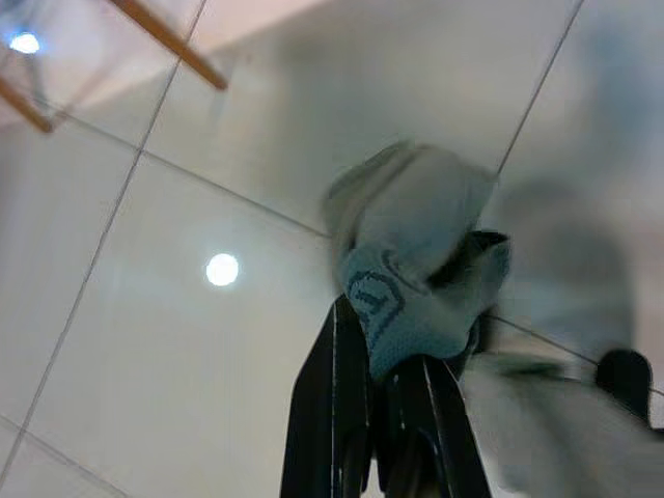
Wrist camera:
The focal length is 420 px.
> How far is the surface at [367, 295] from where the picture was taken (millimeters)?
Roughly 84 millimeters
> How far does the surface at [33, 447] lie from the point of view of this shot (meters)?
Roughly 0.821 meters
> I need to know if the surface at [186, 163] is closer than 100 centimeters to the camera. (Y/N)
Y
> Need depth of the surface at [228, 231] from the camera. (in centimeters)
Roughly 73.2 centimeters
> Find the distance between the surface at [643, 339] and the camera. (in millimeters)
Roughly 614 millimeters
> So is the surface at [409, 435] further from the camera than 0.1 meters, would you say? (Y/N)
N
